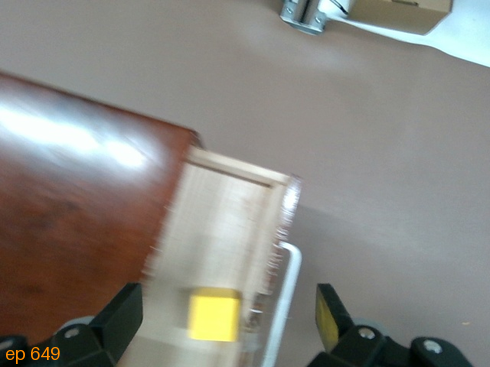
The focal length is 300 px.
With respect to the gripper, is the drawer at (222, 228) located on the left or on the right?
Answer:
From what I can see, left.
